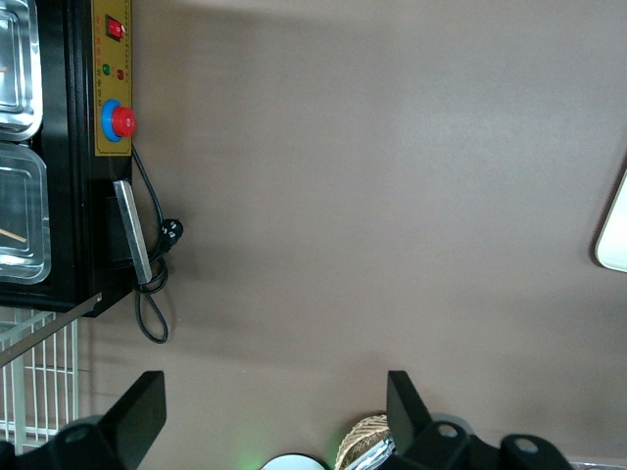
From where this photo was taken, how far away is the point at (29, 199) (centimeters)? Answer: 46.7 cm
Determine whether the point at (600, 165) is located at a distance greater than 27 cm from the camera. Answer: yes
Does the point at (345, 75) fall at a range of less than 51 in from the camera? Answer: yes
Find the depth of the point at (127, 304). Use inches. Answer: 25.9 in
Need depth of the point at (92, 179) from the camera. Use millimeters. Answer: 486 mm
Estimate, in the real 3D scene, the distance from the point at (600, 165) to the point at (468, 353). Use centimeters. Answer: 35.8 cm
